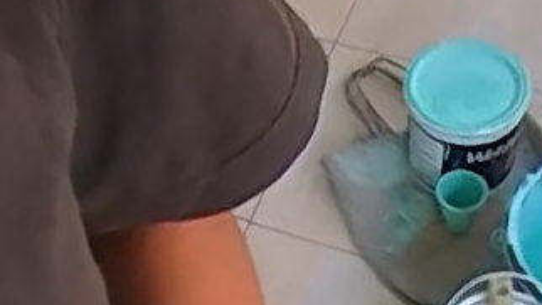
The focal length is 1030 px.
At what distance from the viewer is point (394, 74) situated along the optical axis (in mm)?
1816

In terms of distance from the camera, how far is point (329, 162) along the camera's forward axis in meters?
1.676

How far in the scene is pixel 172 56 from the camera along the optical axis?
34.1cm

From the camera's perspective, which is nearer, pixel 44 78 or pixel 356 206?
pixel 44 78

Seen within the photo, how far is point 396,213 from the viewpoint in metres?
1.645

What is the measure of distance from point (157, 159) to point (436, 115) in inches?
46.60

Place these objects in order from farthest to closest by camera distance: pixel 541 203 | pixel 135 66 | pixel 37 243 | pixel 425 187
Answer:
pixel 425 187
pixel 541 203
pixel 135 66
pixel 37 243

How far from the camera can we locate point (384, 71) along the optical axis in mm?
1818

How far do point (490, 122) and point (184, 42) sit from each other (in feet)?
3.955

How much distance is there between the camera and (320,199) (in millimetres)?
1658

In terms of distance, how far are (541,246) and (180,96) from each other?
123.1 centimetres

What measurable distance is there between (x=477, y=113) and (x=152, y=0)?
122.8 cm

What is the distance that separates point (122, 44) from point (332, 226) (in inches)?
51.94

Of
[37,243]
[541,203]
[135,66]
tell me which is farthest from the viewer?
[541,203]

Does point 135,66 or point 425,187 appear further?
point 425,187

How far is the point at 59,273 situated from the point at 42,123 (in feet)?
0.117

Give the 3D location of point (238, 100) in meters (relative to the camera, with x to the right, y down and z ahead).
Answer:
(-0.011, -0.018, 0.359)

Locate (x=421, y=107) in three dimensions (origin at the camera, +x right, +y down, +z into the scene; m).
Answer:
(0.219, -0.066, 1.519)

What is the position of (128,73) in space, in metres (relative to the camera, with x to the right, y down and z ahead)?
(-0.047, -0.026, 0.341)

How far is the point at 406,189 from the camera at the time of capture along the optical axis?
1.657m

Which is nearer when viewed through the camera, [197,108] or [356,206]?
[197,108]

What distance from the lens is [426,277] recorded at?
158.3cm

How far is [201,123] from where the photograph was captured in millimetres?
359
